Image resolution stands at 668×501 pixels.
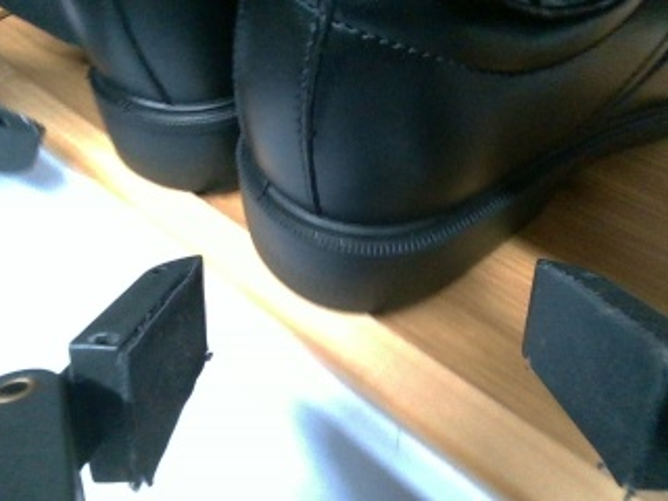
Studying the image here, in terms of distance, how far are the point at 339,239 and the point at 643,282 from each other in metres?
0.10

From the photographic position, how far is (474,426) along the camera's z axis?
0.12m

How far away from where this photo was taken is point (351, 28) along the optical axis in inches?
3.39

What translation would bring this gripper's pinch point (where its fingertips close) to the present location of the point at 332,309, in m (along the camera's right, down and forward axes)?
(-0.006, 0.012, 0.029)

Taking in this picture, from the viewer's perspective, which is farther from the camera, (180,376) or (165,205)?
(165,205)

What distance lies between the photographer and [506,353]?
0.451 feet

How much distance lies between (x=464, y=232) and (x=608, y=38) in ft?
0.19

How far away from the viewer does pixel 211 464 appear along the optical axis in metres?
0.13

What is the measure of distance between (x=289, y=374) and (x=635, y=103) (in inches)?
5.52

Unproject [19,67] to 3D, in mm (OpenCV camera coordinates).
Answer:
(-158, -92, 222)

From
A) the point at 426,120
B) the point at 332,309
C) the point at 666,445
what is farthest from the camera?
the point at 332,309

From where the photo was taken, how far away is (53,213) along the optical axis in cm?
18.1

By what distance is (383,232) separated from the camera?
123mm

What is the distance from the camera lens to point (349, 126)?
101 millimetres

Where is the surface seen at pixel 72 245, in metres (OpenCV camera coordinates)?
(-0.102, -0.002, 0.172)

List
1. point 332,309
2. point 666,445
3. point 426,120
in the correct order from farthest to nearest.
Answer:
point 332,309, point 426,120, point 666,445

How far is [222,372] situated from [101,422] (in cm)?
7.9

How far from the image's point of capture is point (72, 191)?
0.615ft

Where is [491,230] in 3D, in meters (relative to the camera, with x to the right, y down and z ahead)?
(0.049, -0.006, 0.142)

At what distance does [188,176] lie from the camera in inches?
6.59

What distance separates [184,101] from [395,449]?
0.13m

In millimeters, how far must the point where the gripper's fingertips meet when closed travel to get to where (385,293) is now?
26

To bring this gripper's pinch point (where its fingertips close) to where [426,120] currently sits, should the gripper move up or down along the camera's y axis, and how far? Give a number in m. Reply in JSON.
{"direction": "up", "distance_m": 0.035}

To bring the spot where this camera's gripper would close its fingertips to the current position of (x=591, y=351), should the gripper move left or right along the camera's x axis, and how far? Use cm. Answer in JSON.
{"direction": "right", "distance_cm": 3.8}

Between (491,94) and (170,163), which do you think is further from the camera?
(170,163)

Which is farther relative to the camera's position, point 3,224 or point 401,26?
point 3,224

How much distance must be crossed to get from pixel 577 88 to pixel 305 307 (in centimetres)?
9.6
